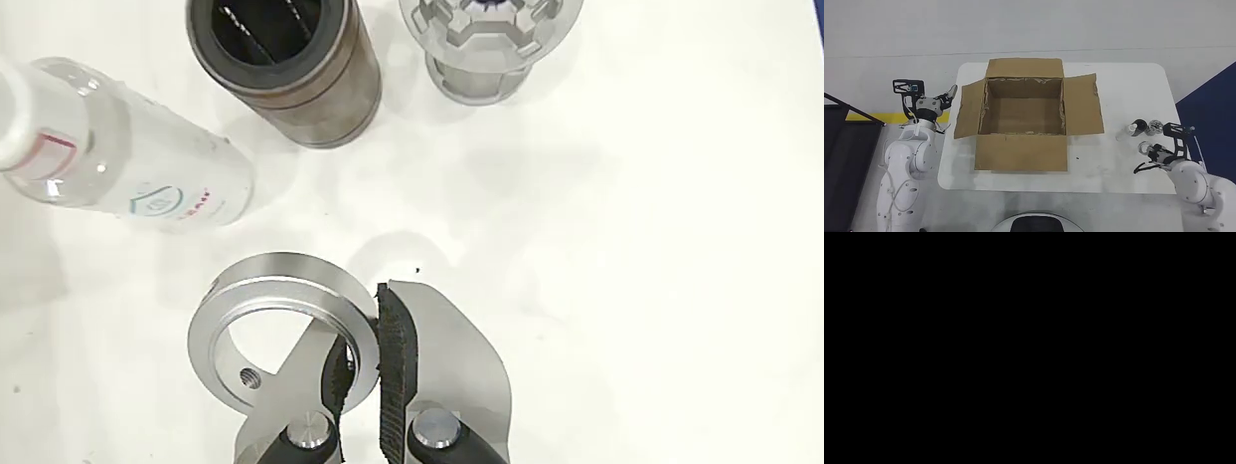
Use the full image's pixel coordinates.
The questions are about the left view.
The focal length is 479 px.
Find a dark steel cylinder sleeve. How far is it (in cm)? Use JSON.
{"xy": [298, 58], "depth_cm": 13.6}
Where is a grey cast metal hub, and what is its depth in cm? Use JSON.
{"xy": [488, 1], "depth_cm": 14.7}
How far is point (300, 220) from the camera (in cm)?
21.2
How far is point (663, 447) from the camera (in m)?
0.21
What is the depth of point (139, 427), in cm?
22.6
